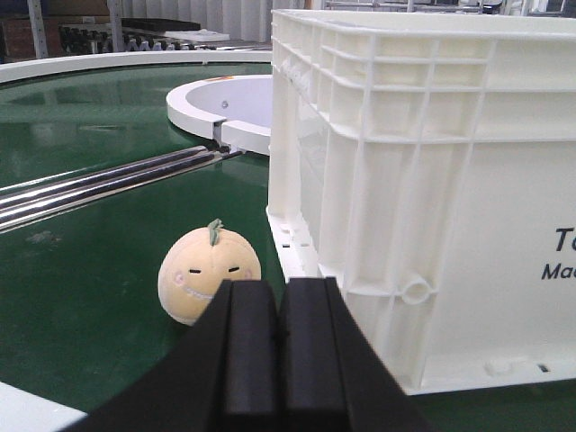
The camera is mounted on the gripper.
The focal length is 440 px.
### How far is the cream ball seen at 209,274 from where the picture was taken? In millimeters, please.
323 millimeters, roughly.

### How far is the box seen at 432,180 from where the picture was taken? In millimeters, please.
235 millimeters, roughly.

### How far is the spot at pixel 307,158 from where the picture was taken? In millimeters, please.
383 millimeters, roughly.

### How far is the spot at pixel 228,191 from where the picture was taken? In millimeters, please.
588 millimeters, roughly.

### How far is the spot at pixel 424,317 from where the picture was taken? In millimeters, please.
272 millimeters, roughly.

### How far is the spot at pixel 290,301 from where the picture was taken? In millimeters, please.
99 millimeters, roughly.

